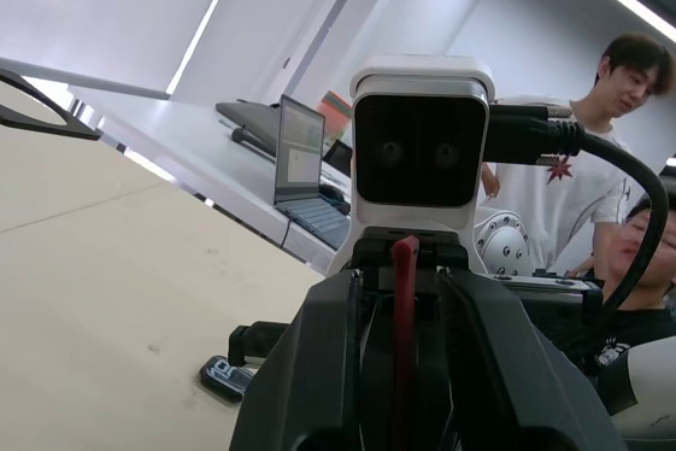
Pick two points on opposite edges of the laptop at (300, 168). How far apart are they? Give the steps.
Physical span: about 31.0 cm
Opposite edges: (283, 95), (317, 236)
Span in pixels = sqrt((317 - 283)^2 + (236 - 95)^2) = 145 px
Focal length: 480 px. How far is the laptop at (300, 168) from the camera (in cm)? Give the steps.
Distance = focal length * physical span / span in pixels = 480 * 31.0 / 145 = 102.6 cm
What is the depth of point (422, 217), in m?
0.178
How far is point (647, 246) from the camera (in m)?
0.191
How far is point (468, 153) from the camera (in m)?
0.162
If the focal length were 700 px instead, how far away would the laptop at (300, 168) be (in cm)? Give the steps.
Distance = focal length * physical span / span in pixels = 700 * 31.0 / 145 = 149.7 cm
